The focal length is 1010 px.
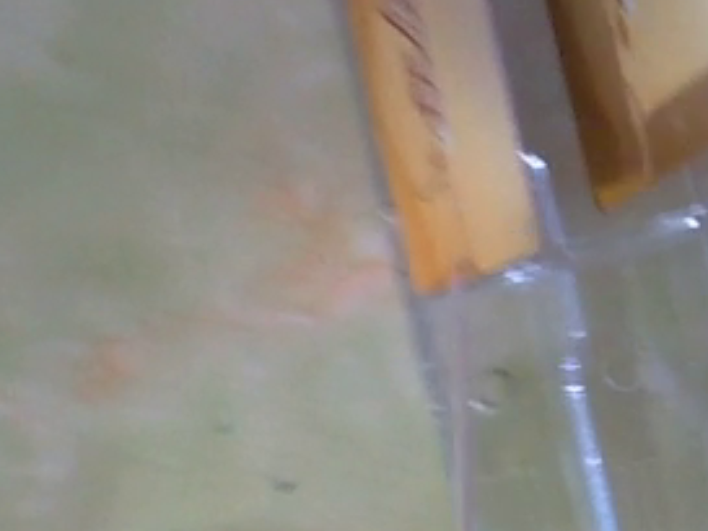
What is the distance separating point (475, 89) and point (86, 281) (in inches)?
3.81

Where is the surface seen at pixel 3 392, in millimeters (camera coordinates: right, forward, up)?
(-70, 210, -26)

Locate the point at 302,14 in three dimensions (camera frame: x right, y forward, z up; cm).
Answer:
(-0.9, 19.9, 4.6)

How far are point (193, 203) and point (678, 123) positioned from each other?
0.354 feet

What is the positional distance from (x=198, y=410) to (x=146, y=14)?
0.253 feet

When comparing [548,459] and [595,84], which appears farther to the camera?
[548,459]

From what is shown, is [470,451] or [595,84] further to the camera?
[470,451]

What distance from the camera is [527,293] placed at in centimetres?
18.5

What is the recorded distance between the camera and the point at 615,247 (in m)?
0.180

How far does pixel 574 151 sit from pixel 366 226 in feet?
0.203

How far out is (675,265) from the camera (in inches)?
7.01

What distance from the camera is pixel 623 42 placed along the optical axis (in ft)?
0.416

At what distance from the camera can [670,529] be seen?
0.176m

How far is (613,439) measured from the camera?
180 mm

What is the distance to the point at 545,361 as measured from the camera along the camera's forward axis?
18.4 cm

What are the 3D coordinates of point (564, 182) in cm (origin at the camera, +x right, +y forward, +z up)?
(2.9, 13.8, 1.1)

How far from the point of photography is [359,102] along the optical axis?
195 millimetres

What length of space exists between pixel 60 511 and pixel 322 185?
84 mm

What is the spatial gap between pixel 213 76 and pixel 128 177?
1.02 inches

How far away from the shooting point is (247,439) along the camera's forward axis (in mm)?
197
